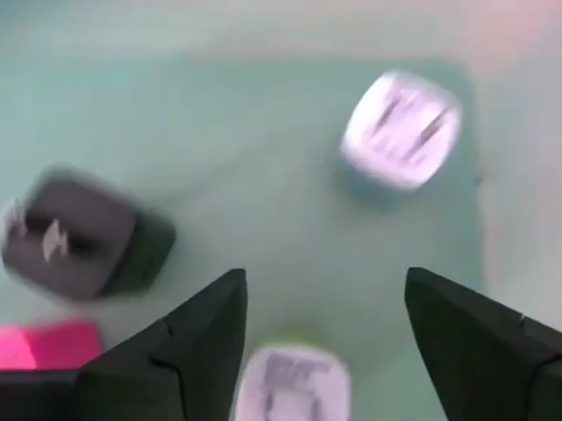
1. How far away from the viewer does pixel (271, 32) sit in cm?
Approx. 16.1 cm.
2. For the log: distance between pixel (202, 27) and pixel (271, 32) in cm?
Approx. 2.8 cm.
3. What is the depth value of pixel (374, 26) in cm?
Approx. 16.1 cm.
4. Tell me the distance from the viewpoint to pixel (200, 75). Use cm.
Approx. 15.9 cm.
5. Give the depth of pixel (267, 314) relative to the camera. Use cm.
Approx. 14.5 cm.
6. Less than 30 cm from the camera: is that where pixel (390, 274) is?
Yes.
